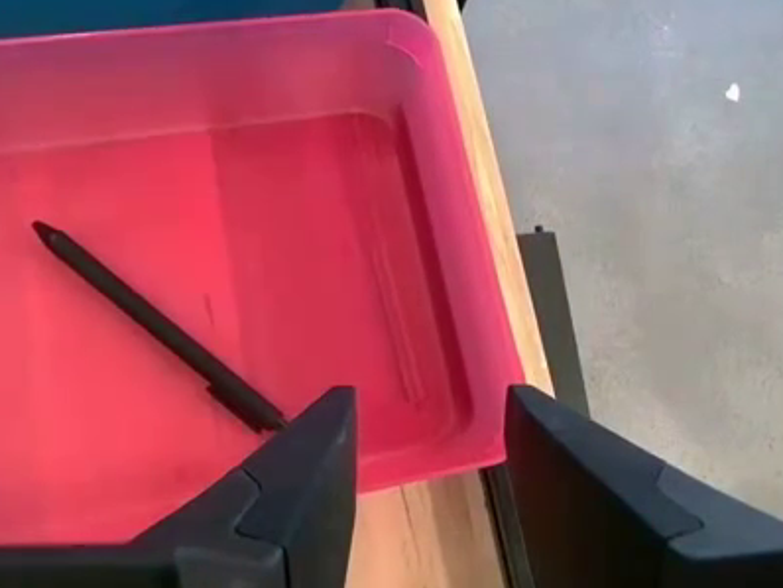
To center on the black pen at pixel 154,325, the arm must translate left.
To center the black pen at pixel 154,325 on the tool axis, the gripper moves 11cm left and 5cm down.
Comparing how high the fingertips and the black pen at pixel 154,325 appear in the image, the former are lower.
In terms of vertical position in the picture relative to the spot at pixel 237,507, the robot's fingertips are further up.
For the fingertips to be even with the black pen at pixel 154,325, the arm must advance 16cm.
